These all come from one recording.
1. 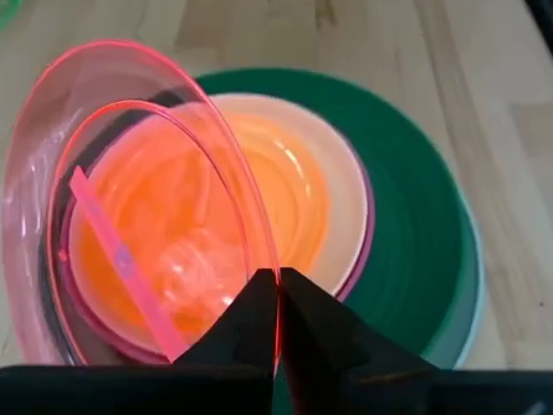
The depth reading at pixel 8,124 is 36.2 centimetres.
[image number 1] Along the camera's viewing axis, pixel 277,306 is 8.2 centimetres out.
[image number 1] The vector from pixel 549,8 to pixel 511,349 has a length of 31.6 centimetres.
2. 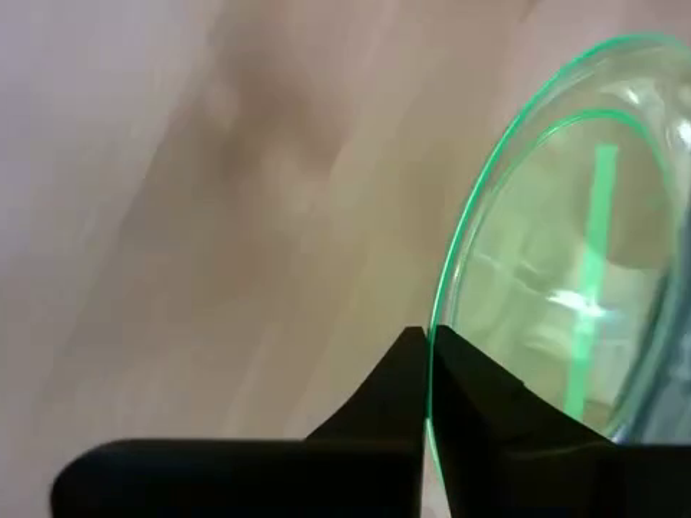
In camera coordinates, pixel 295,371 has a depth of 16.7 centimetres.
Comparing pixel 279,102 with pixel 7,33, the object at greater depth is pixel 279,102.
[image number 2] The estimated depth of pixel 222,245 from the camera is 14.9 centimetres.
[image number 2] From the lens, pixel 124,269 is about 13.8 centimetres away.
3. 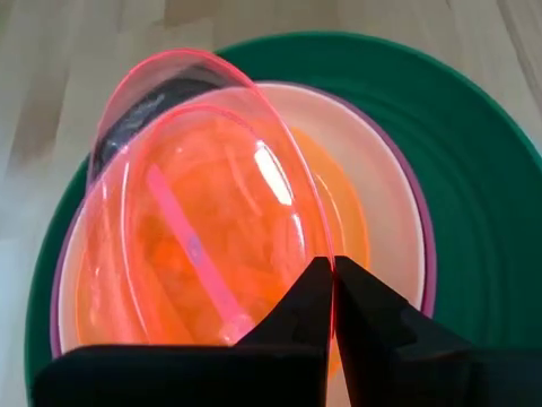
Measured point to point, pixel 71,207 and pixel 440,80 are 21.1 centimetres apart.
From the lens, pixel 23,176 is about 30.7 centimetres away.
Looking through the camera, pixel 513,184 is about 15.0 centimetres away.
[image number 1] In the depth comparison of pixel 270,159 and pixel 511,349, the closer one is pixel 511,349.
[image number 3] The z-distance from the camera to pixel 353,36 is 19.0 centimetres.
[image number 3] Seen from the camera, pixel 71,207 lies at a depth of 21.7 centimetres.
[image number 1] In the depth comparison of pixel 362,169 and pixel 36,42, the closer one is pixel 362,169.
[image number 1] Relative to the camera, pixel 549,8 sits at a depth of 38.4 centimetres.
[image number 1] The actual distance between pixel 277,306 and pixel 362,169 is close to 19.5 centimetres.
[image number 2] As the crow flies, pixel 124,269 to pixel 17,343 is 3.2 centimetres.
